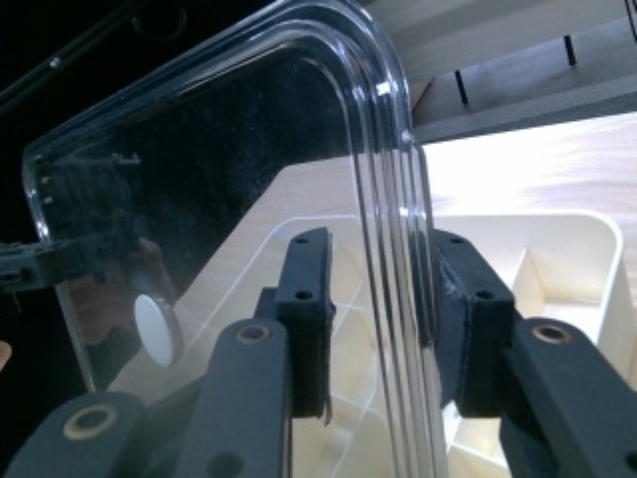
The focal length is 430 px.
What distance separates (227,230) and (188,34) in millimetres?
1411

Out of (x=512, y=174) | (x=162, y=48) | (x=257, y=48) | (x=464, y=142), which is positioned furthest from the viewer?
(x=162, y=48)

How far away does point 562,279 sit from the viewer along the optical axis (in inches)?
10.36

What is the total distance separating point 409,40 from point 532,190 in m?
1.412

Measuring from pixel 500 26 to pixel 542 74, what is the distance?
33.6 centimetres

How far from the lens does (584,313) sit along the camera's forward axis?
0.261 m

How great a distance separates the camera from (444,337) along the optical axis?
8.3cm

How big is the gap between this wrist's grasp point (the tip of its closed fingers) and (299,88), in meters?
0.057

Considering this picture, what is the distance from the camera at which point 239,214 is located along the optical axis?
18.6 cm

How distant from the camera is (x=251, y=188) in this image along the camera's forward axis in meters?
0.176

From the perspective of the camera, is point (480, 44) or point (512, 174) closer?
point (512, 174)

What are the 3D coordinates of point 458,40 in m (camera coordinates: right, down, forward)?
(0.493, -0.696, 1.492)

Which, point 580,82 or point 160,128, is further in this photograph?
point 580,82

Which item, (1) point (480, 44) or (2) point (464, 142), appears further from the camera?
(1) point (480, 44)

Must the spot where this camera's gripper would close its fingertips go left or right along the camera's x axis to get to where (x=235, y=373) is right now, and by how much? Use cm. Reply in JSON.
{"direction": "left", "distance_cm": 2.5}

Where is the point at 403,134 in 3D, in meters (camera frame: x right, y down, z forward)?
(0.017, -0.021, 0.086)

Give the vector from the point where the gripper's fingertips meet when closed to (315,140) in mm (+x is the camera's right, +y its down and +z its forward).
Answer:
(-15, -38, 28)

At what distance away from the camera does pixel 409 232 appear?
89 mm

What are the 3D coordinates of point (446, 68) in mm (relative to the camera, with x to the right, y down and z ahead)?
(480, -636, 1591)

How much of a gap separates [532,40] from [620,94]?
32.1 cm

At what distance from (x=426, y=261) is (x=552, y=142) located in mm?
364

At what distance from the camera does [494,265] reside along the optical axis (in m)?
0.288

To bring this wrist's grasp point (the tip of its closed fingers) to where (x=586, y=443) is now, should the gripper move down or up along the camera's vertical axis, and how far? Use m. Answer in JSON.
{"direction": "down", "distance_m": 0.017}

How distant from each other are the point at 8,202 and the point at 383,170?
1.344 meters

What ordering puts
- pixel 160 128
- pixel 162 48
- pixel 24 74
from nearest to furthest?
pixel 160 128 < pixel 24 74 < pixel 162 48

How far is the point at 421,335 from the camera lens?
89 millimetres

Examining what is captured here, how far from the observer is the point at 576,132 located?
0.374m
